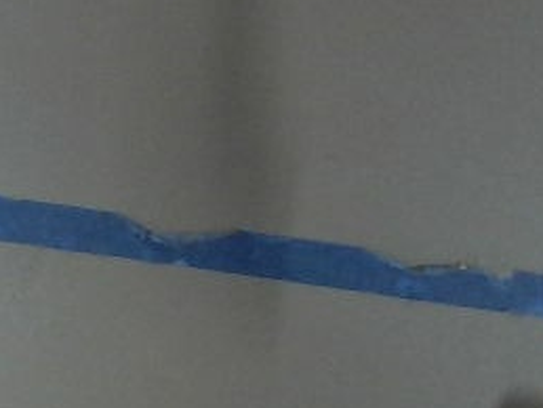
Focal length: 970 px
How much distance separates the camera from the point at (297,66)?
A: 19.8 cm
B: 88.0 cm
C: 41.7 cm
A
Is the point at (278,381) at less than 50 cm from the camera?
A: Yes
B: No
A
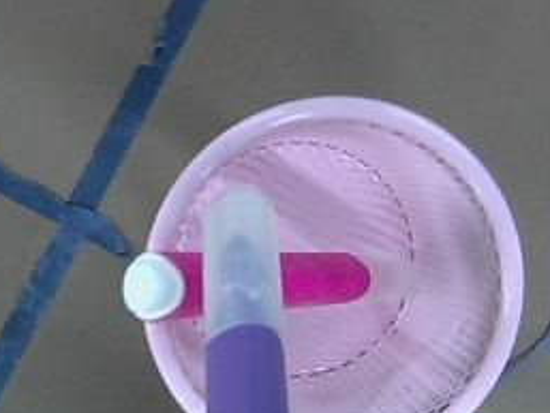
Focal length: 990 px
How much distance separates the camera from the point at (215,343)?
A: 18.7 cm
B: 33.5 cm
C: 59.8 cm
A
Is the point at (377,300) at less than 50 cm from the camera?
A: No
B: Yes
B
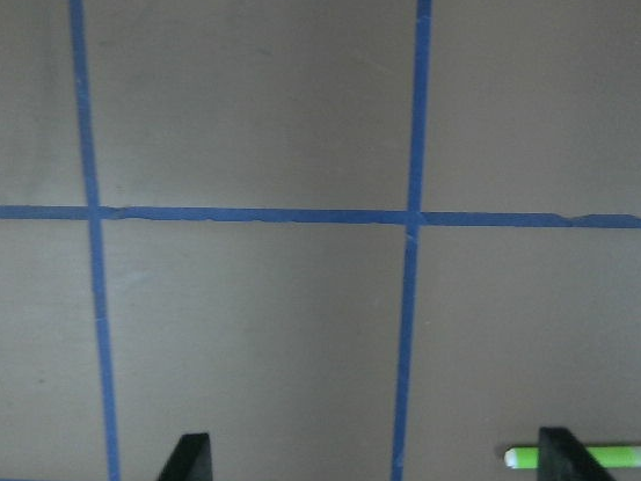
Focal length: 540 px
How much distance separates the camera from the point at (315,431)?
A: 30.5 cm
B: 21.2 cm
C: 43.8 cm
C
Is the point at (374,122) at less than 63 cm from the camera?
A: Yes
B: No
A
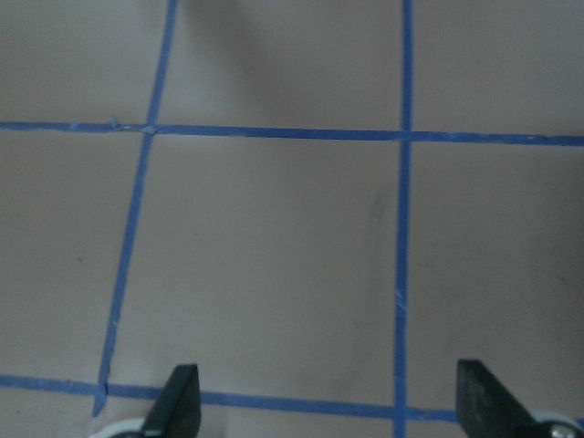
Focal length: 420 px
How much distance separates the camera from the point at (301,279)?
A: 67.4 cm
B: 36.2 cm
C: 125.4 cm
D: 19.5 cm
B
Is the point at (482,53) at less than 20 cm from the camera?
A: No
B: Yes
A
